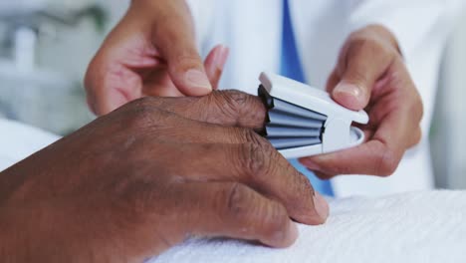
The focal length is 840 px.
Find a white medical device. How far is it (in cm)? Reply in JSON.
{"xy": [307, 119], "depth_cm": 43.9}
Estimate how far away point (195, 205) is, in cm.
34.2
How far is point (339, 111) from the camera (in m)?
0.446
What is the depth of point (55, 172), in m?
0.364
